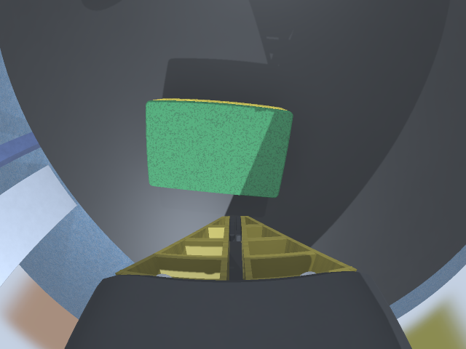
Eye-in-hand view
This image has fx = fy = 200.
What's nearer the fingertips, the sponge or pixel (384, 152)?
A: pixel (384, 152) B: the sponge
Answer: B: the sponge
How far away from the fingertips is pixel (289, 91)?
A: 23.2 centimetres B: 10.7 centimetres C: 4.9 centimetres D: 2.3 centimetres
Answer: B: 10.7 centimetres
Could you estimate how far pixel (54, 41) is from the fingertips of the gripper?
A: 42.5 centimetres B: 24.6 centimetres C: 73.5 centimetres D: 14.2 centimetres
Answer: B: 24.6 centimetres
